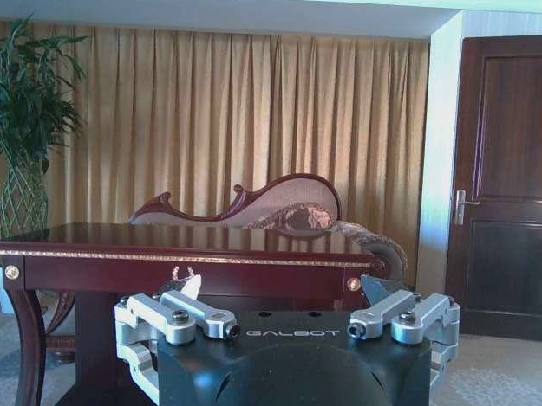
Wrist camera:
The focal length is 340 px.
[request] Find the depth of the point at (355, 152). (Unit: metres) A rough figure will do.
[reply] 3.3 m
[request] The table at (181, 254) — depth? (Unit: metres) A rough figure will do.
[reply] 1.1 m
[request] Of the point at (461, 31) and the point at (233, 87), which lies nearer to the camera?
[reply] the point at (461, 31)
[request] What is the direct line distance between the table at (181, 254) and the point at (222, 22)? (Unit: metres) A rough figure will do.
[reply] 2.4 m
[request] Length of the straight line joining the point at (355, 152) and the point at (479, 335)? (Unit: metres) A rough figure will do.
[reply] 1.8 m
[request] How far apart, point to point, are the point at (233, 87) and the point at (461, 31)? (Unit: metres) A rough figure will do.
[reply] 1.9 m
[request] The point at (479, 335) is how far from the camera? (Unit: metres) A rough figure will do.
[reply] 2.4 m
